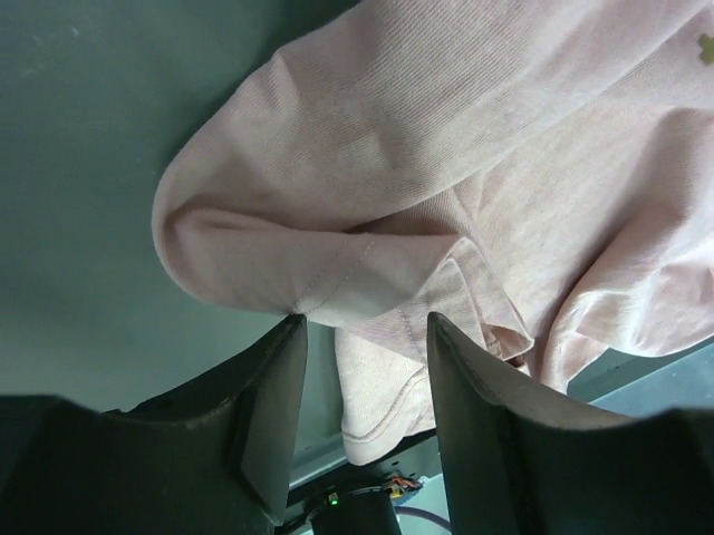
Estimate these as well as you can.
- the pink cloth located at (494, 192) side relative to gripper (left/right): Right.
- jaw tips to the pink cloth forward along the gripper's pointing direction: 5 centimetres.
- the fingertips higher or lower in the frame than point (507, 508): Higher.
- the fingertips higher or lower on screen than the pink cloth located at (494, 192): Lower.
